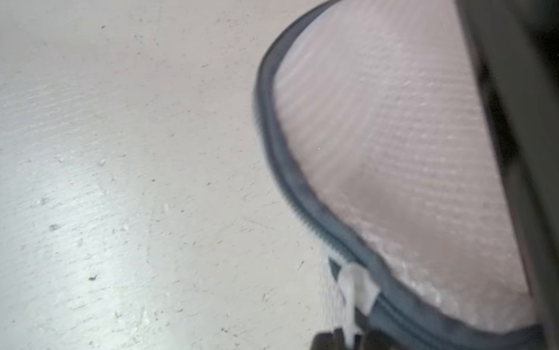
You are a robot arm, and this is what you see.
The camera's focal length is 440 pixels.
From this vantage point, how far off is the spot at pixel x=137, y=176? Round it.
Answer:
9 in
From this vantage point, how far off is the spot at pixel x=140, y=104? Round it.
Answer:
9 in
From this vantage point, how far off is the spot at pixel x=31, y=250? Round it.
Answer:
9 in
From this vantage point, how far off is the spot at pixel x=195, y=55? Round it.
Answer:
9 in
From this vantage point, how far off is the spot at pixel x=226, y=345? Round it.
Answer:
9 in
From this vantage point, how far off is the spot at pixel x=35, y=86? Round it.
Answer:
9 in
